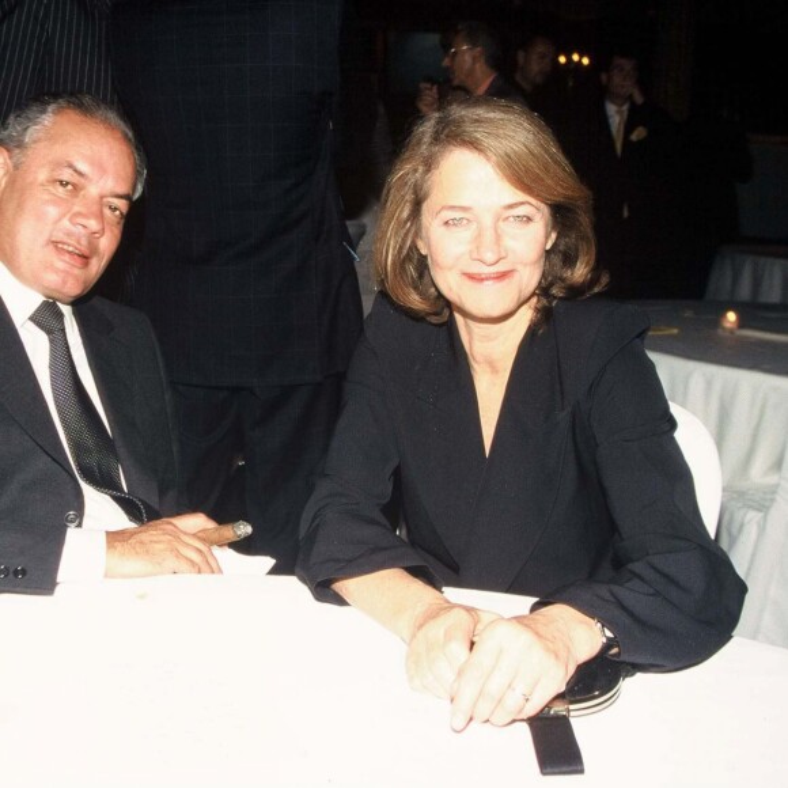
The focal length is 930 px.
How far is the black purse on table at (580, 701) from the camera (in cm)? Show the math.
Edge pixels: (599, 655), (544, 776)
Real size ≈ 13.7 cm
Size in the image = √((599 - 544)² + (776 - 655)²) = 133 px
Depth = focal length × real size / size in the image = 930 × 13.7 / 133 = 95.8 cm
